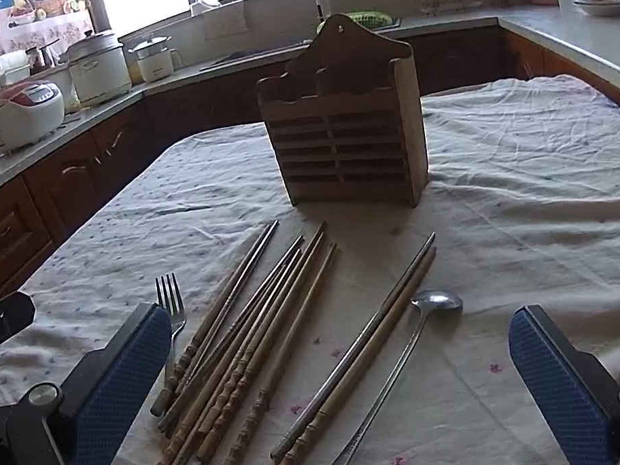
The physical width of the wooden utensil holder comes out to 152 mm.
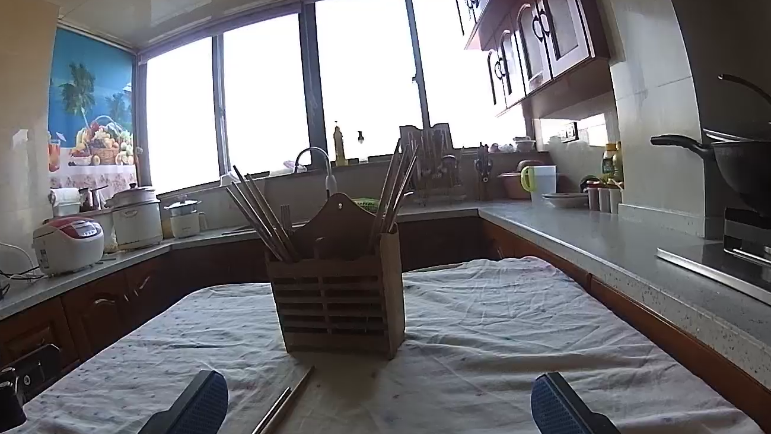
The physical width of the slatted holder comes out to 153 mm.
